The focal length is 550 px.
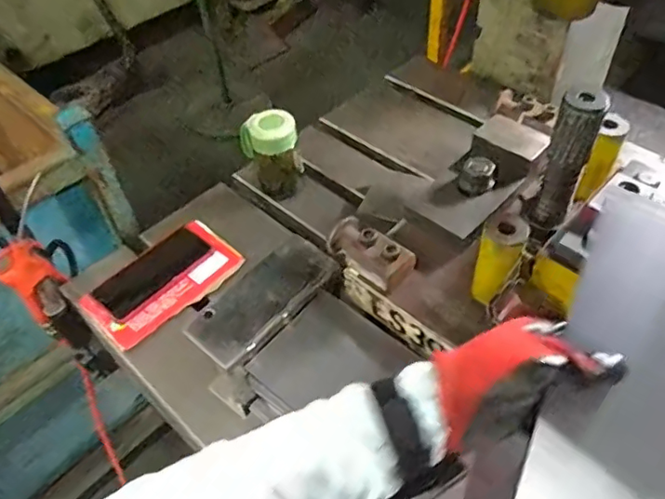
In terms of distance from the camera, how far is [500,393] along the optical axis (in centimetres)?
33.9

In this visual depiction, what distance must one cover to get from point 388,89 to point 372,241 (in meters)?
0.58

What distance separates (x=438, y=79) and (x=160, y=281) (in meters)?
0.67

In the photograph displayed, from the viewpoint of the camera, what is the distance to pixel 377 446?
340 millimetres

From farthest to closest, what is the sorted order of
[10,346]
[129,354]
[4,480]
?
[4,480] > [10,346] > [129,354]

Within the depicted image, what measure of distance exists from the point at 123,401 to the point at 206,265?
2.734 feet

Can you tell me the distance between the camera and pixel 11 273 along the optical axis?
0.74 metres

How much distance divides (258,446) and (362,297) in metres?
0.28

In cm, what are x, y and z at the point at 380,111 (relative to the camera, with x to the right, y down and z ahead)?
(9.3, -26.4, 105.1)

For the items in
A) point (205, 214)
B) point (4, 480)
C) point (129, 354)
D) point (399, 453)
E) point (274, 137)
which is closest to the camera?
point (399, 453)

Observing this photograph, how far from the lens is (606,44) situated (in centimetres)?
107.0

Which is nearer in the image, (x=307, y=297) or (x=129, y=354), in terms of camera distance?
(x=307, y=297)

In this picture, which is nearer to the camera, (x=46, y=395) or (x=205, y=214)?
(x=205, y=214)

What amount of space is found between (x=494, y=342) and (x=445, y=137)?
0.72 metres

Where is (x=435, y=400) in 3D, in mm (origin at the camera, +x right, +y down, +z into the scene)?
(65, 95, 343)

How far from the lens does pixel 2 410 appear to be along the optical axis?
3.818ft

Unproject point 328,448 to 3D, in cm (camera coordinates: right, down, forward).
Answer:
(-0.2, 12.0, 33.3)

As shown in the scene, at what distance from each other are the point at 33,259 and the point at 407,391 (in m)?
0.62

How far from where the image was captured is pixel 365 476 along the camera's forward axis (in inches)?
13.31

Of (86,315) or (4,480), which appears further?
(4,480)

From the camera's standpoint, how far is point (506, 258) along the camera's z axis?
0.50 meters

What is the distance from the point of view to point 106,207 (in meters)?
1.10

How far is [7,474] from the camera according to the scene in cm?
126.0
